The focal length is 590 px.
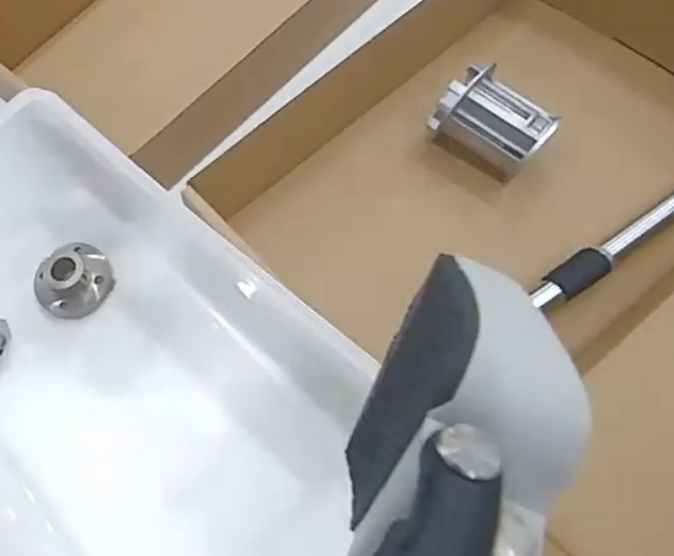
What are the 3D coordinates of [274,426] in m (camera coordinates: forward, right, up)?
(0.363, -0.037, -0.090)

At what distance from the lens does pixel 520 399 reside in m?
0.09

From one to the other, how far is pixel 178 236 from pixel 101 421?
0.432ft

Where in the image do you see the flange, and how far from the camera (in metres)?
[70,279], 0.367 metres

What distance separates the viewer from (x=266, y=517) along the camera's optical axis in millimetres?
347

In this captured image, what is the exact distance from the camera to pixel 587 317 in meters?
0.40

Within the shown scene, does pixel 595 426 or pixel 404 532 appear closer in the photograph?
pixel 404 532

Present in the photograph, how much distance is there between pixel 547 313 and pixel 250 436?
0.19 metres

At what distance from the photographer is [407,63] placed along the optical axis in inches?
17.57

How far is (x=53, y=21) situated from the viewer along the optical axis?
0.45 m

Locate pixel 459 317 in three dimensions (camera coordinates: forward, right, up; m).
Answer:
(0.097, 0.017, -0.006)

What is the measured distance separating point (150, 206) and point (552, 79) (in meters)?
0.31

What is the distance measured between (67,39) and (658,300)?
1.477 feet

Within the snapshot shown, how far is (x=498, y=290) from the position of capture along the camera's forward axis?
0.333 ft

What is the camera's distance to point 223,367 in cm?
37.2

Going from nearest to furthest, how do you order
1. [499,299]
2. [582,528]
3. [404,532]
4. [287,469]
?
[404,532] < [499,299] < [582,528] < [287,469]

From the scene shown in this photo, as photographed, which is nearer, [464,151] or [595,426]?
[595,426]

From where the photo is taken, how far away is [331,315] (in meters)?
0.40
